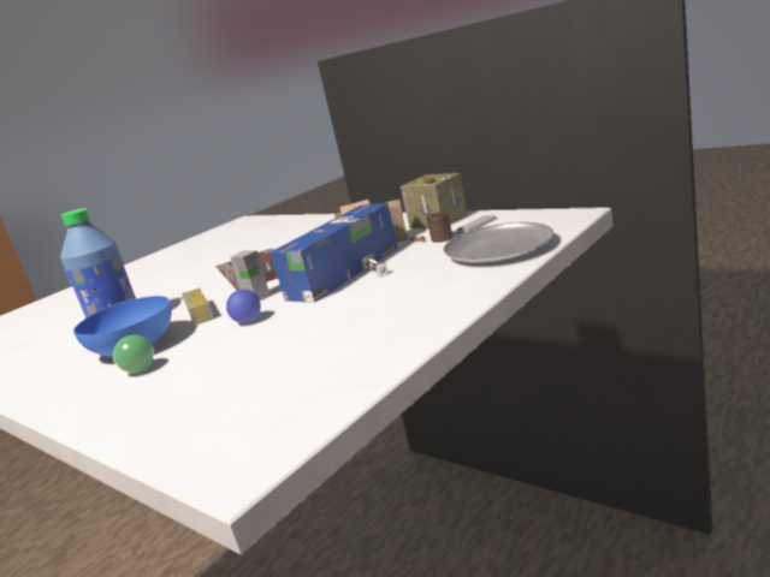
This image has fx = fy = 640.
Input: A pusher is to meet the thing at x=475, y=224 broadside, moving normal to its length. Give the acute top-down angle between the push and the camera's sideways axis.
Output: About 54 degrees.
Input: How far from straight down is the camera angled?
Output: About 70 degrees.
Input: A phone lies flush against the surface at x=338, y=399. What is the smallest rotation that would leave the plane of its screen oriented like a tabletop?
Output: About 0 degrees.
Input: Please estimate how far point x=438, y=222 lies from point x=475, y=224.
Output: About 7 cm.
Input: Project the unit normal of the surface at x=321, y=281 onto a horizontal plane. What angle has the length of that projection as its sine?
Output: About 90 degrees.
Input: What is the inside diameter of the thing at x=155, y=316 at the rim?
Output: About 11 cm.
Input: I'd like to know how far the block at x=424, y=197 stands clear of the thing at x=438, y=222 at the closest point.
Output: About 4 cm.
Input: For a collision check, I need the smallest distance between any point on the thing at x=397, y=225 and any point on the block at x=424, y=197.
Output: About 3 cm.
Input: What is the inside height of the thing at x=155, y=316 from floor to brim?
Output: About 4 cm.
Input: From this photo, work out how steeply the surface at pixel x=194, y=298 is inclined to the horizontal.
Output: About 0 degrees.
